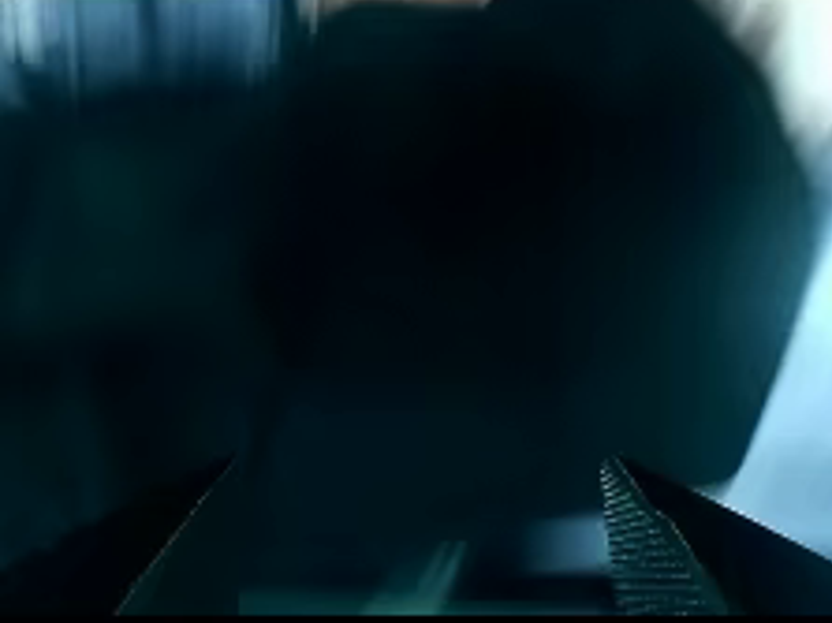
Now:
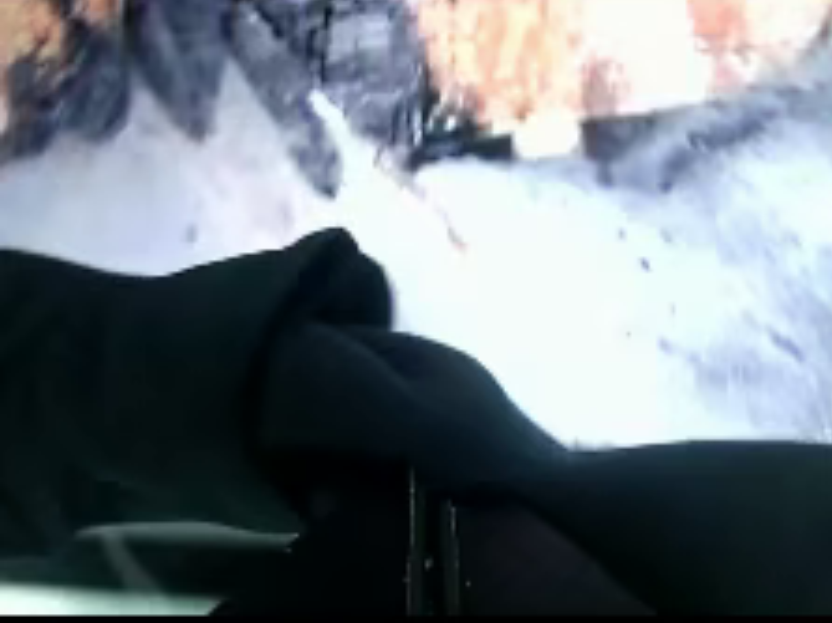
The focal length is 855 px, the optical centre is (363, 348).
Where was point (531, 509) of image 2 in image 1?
on the gripper
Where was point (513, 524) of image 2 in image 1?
on the gripper
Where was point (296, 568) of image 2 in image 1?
on the gripper
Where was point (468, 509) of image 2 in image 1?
on the gripper
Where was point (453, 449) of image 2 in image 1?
moved
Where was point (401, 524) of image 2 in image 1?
on the gripper
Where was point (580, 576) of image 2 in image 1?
on the gripper
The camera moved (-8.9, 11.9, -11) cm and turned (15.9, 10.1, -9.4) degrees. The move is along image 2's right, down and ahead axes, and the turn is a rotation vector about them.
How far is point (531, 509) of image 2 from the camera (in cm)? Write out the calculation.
Same point in image 1: it moves with the camera, so can't triangulate
Depth: about 13.4 cm
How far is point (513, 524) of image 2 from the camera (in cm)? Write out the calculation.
Same point in image 1: it moves with the camera, so can't triangulate
Depth: about 12.6 cm
